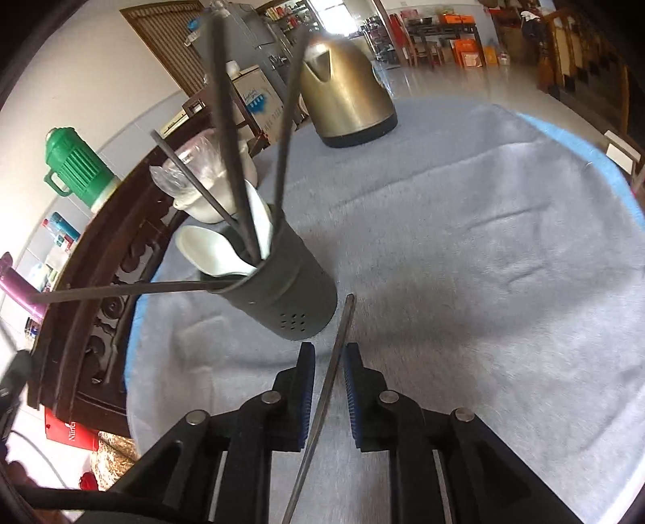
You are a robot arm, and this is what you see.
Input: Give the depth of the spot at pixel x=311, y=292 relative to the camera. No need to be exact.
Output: Seen from the camera, the spot at pixel x=311, y=292 lies at a depth of 19 cm.
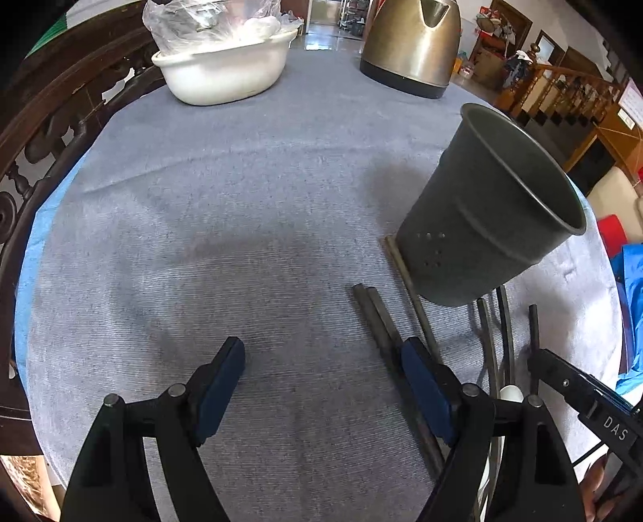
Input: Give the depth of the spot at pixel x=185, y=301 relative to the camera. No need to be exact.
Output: Seen from the camera, the spot at pixel x=185, y=301 lies at a depth of 13 cm.
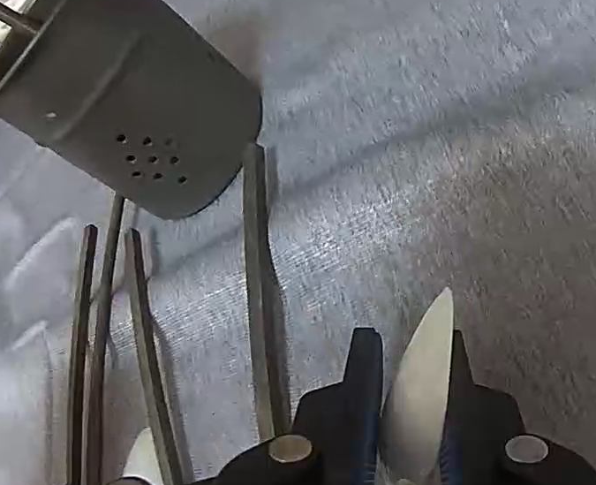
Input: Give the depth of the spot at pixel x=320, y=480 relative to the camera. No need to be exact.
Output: Seen from the camera, the spot at pixel x=320, y=480 lies at a depth of 8 cm.
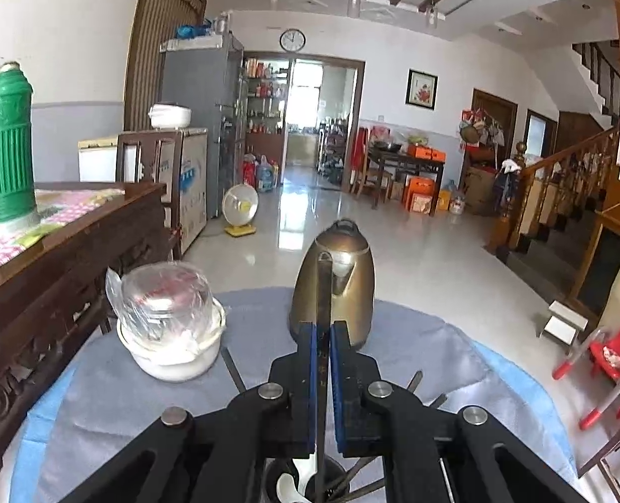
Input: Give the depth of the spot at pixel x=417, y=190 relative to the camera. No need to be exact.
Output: Seen from the camera, the spot at pixel x=417, y=190 lies at a depth of 395 cm.
